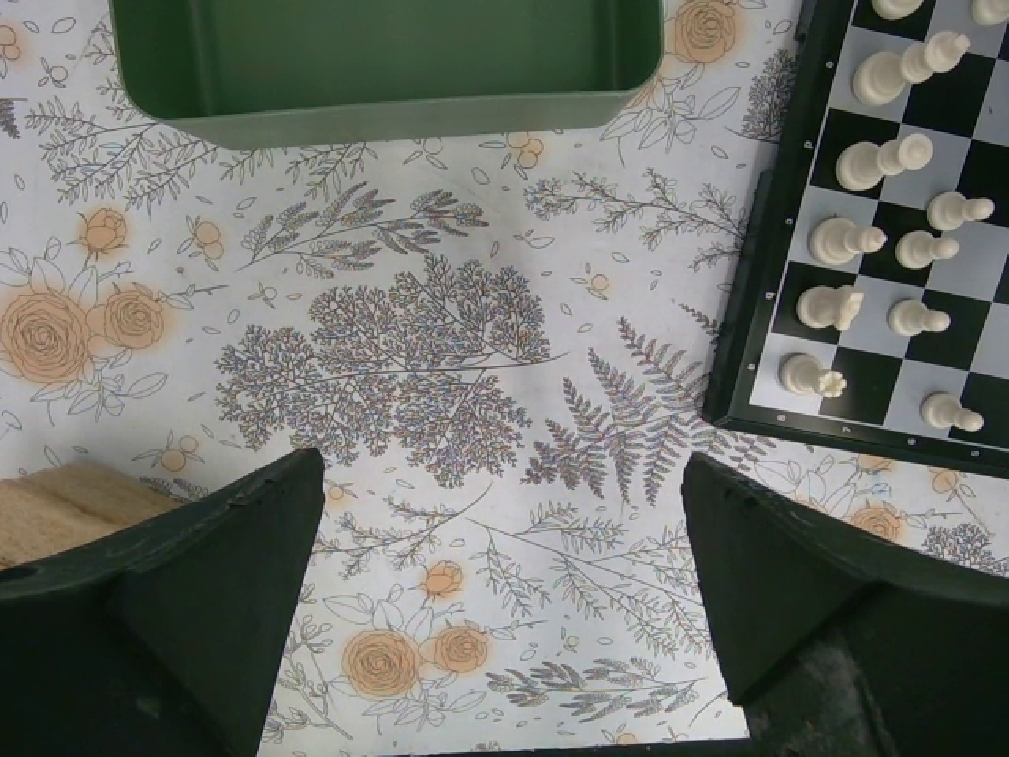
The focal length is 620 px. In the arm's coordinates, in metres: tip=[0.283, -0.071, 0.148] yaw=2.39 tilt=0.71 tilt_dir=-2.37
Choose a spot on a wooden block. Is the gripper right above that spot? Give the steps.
Wooden block: at (63, 505)
Where the gripper would land: (490, 380)
Error right in the picture ≈ -0.171 m
Error up in the picture ≈ -0.044 m
Picture right, in the arm's axes = (cos(yaw), sin(yaw)) = (cos(2.39), sin(2.39)) = (-0.731, 0.683)
Picture up, in the arm's axes = (-sin(yaw), cos(yaw)) = (-0.683, -0.731)
Move = error right × picture right + error up × picture up = -0.171 × (-0.731, 0.683) + (-0.044) × (-0.683, -0.731) = (0.155, -0.085) m
Goal = tip + move = (0.283, -0.071) + (0.155, -0.085) = (0.438, -0.156) m
Length of the move = √(0.155² + (-0.085)²) = 0.177 m
Lined up (within 0.02 m)? 0.177 ≥ 0.02, so no
